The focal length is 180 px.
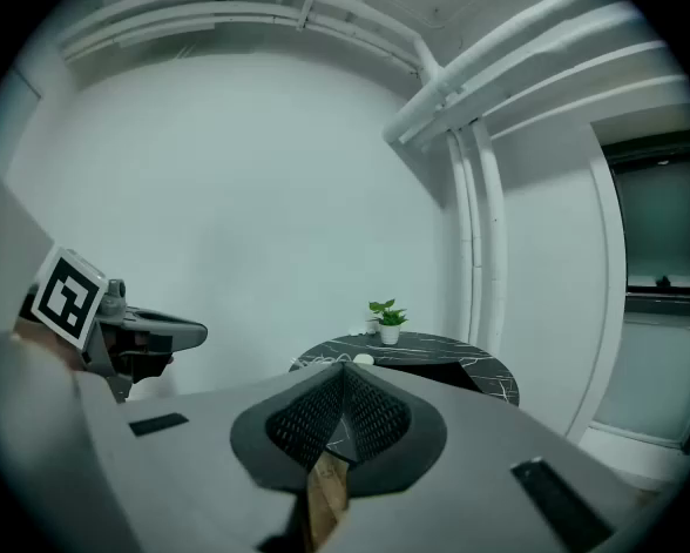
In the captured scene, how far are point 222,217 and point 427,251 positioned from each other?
1223 millimetres

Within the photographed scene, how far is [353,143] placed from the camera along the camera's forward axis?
92.5cm

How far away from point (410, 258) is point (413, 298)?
0.865ft

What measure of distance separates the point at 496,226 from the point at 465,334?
0.616 meters

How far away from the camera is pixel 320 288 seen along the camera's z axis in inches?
34.47

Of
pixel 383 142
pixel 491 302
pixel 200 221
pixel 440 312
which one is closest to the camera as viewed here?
pixel 200 221

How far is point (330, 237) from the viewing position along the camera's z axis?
887mm

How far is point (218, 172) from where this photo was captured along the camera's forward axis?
66.0cm

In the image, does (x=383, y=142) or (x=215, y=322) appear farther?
(x=383, y=142)

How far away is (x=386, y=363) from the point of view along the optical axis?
61.6 centimetres

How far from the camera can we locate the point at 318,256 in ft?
2.839

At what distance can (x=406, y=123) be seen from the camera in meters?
0.849

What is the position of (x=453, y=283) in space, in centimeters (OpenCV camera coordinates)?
(77.7, 4.9, 115.1)

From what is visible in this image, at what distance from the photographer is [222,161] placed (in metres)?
0.661

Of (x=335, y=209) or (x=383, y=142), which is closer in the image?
(x=335, y=209)

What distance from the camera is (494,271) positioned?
73.6 centimetres

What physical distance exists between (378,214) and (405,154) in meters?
0.561

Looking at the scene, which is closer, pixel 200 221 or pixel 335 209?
pixel 200 221

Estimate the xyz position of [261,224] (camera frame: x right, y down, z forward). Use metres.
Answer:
(-0.384, -0.237, 0.754)

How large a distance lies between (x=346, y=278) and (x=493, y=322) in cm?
80.5

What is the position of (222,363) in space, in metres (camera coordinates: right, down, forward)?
(-0.578, 0.407, 0.687)

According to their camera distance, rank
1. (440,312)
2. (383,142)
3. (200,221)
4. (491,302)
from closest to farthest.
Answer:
1. (200,221)
2. (491,302)
3. (383,142)
4. (440,312)

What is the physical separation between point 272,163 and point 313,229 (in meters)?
0.395
